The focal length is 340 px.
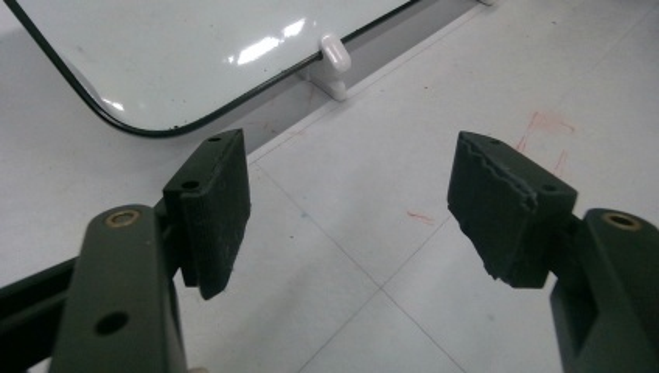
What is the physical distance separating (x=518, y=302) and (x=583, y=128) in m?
0.127

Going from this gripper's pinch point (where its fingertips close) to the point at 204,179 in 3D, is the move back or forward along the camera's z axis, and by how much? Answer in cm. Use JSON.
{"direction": "back", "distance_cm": 2.8}

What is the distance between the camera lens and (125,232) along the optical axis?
70 millimetres

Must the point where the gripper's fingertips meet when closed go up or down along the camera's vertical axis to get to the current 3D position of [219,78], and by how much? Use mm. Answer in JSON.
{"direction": "up", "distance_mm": 48}

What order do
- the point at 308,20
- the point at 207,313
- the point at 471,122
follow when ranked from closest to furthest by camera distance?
the point at 207,313, the point at 308,20, the point at 471,122

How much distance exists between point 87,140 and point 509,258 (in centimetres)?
21.5

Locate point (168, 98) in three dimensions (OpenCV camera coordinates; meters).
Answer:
(-0.073, -0.040, 0.153)

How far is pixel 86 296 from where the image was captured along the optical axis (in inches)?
2.16

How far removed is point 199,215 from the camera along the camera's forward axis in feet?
0.250

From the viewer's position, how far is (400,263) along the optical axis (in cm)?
15.6

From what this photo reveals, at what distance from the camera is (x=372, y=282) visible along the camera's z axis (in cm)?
15.1

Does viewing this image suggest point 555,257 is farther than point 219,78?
No

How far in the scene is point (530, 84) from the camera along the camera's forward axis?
225 millimetres

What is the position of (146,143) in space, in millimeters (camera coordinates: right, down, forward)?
(-103, -24, 190)

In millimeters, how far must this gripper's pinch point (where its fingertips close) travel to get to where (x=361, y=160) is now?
80

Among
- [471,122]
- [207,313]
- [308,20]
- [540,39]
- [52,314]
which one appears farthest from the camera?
[540,39]

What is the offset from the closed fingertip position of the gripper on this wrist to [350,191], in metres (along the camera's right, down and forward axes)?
(0.006, 0.007, 0.067)

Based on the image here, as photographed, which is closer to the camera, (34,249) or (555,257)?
(555,257)

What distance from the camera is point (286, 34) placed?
0.588ft

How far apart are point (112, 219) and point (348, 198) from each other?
11.5 centimetres

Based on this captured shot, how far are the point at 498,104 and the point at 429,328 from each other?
148 mm

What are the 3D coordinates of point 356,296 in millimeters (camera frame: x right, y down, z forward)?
(12, 48, 147)

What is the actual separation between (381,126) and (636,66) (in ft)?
0.647

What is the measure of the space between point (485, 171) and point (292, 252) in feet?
0.310

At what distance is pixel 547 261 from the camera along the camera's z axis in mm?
81

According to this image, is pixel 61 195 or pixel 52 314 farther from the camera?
pixel 61 195

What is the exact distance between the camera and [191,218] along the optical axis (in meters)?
0.076
